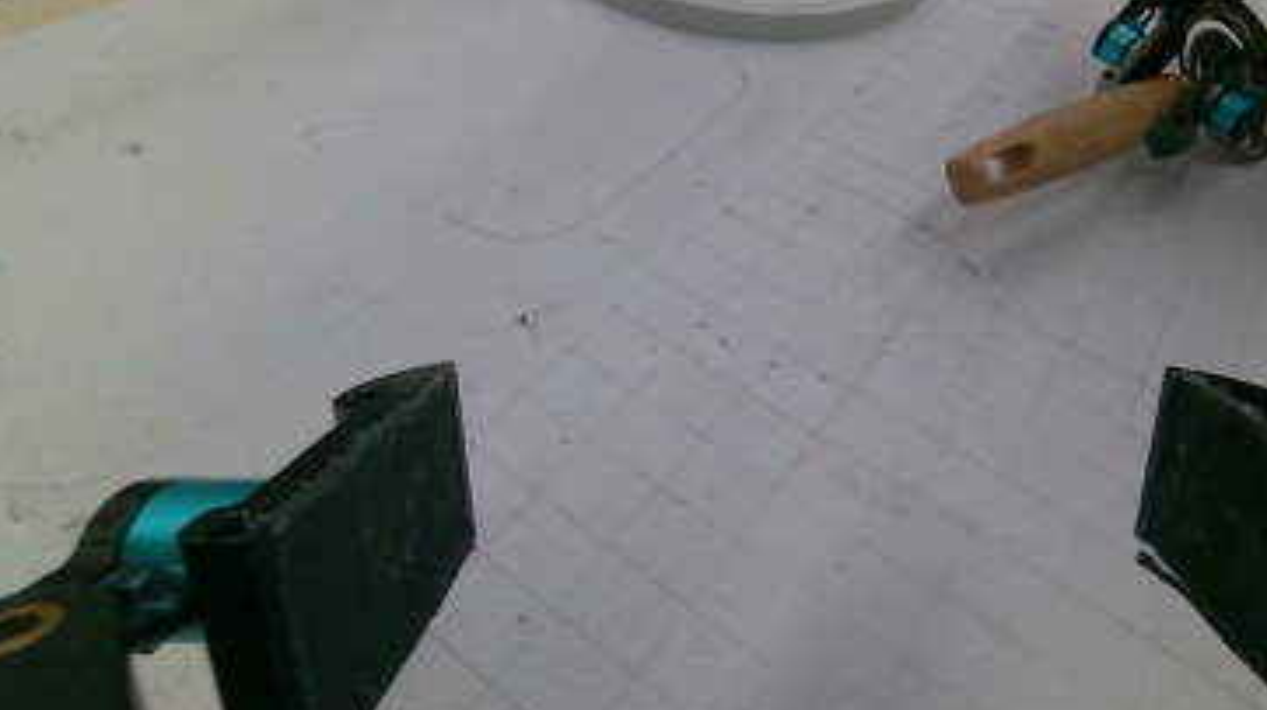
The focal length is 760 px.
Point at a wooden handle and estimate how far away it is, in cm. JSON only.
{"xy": [1076, 138], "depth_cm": 26.0}
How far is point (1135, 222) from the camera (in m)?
0.279
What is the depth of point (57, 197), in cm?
23.5
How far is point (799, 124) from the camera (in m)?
0.296
